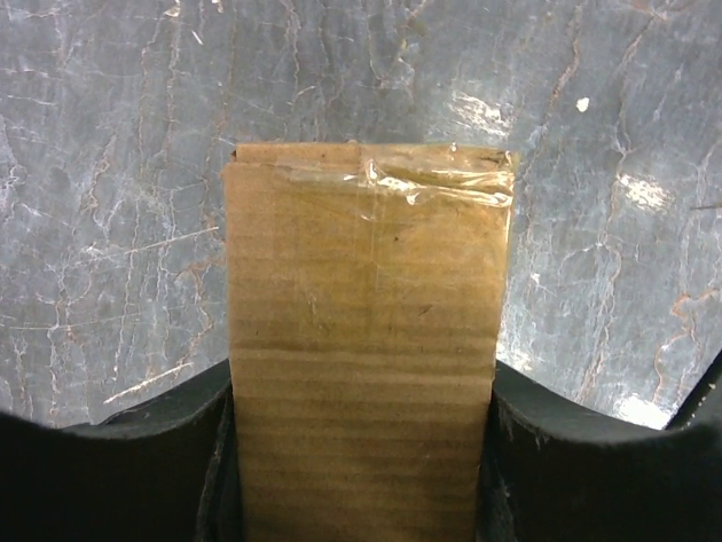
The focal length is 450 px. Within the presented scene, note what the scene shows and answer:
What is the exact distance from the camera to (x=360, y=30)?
23.8 centimetres

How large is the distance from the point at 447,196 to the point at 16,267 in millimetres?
300

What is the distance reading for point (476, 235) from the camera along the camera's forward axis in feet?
0.265

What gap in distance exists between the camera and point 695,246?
255mm

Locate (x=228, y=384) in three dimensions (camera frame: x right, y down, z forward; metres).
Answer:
(-0.027, 0.023, 0.093)

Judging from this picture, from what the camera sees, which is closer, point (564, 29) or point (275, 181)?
point (275, 181)

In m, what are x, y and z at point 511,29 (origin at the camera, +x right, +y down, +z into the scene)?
(0.079, -0.127, 0.235)

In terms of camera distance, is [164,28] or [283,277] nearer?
[283,277]

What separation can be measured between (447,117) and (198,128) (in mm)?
139

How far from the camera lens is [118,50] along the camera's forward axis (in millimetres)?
246

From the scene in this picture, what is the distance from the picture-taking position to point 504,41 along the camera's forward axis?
0.775ft

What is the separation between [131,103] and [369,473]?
24.8 cm

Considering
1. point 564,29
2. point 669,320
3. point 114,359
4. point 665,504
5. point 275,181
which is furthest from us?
point 114,359

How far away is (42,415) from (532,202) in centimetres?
34.0

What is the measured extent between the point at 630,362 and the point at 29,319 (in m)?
0.377

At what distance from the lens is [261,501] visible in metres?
0.090

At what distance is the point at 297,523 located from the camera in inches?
3.55

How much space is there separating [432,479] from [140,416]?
0.181ft

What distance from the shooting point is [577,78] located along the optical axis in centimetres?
23.9

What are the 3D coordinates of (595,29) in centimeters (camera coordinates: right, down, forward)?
(12.3, -12.7, 23.3)

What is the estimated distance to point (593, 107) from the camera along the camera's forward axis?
24.1cm

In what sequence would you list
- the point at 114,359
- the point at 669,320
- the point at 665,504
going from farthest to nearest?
the point at 114,359
the point at 669,320
the point at 665,504

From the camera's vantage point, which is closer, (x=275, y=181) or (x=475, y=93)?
(x=275, y=181)
